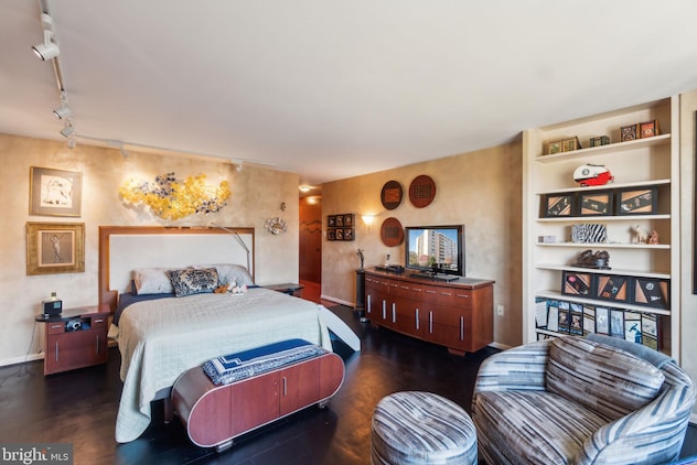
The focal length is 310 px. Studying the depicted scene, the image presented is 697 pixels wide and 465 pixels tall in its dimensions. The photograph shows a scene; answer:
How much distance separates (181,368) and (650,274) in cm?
380

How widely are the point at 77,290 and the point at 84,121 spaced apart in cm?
203

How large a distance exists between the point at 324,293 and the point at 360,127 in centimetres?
418

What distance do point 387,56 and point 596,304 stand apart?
9.32 ft

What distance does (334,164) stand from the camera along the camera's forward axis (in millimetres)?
4807

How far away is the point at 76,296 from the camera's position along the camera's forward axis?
12.2 ft

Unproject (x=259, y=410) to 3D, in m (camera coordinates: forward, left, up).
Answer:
(2.17, 0.62, -1.25)

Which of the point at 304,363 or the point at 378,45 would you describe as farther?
the point at 304,363

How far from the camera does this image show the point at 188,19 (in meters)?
1.58

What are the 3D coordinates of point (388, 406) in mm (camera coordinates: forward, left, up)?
(1721, -223, -963)

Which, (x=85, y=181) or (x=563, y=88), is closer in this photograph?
(x=563, y=88)

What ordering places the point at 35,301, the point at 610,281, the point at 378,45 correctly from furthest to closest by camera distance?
1. the point at 35,301
2. the point at 610,281
3. the point at 378,45

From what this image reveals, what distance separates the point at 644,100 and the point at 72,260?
5.97 m

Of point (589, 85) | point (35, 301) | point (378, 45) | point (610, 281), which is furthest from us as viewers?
point (35, 301)

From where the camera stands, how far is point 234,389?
2.06m

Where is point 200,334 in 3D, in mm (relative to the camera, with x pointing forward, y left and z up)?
(2375, 1134, -779)

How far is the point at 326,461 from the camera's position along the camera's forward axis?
6.38ft

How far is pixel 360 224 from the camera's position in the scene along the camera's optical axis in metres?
5.77

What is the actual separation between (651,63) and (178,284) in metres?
4.67

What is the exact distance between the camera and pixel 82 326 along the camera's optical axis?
3.36 meters

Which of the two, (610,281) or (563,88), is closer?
(563,88)

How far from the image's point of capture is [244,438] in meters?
2.18

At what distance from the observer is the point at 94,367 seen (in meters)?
3.30
